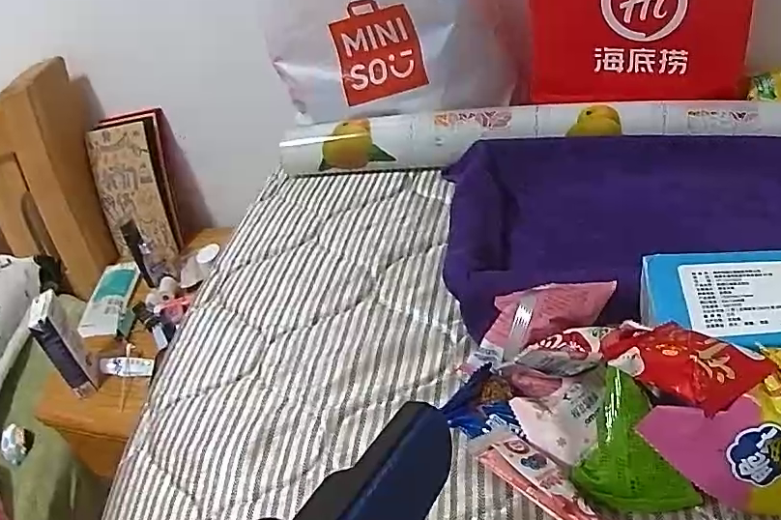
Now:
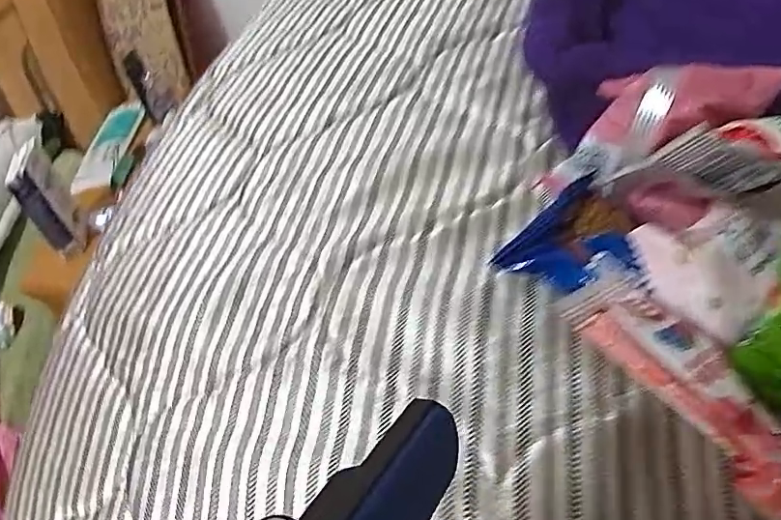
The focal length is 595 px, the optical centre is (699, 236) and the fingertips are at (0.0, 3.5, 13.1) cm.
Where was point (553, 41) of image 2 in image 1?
[464, 266]
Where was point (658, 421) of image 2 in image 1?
[531, 512]
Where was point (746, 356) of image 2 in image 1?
[578, 472]
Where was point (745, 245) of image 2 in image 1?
[581, 406]
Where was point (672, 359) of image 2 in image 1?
[527, 474]
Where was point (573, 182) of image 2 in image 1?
[479, 368]
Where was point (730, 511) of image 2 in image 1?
out of view
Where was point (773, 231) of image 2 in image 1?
[599, 395]
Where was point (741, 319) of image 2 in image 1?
[579, 451]
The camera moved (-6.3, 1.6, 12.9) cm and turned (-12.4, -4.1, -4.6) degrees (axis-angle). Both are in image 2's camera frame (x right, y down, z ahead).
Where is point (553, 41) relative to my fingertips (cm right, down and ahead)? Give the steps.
Same point in image 1: (464, 266)
Lens distortion: too large to triangulate
Depth by eye ~ 25.1 cm
Right of the camera ~ -6.6 cm
Down from the camera ~ -8.8 cm
Offset = (right, down, depth) - fingertips = (-6.6, -8.8, 25.1) - (0.0, 3.5, 13.1) = (-6.6, -12.3, 12.0) cm
Would closing now pinch that exact spot? no
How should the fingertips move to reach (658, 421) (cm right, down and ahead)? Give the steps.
Same point in image 1: (531, 512)
Lens distortion: too large to triangulate
Depth by eye ~ 18.4 cm
Right of the camera ~ -1.3 cm
Down from the camera ~ 5.9 cm
Offset = (right, down, depth) - fingertips = (-1.3, 5.9, 18.4) - (0.0, 3.5, 13.1) = (-1.3, 2.4, 5.3) cm
Would closing now pinch that exact spot? no
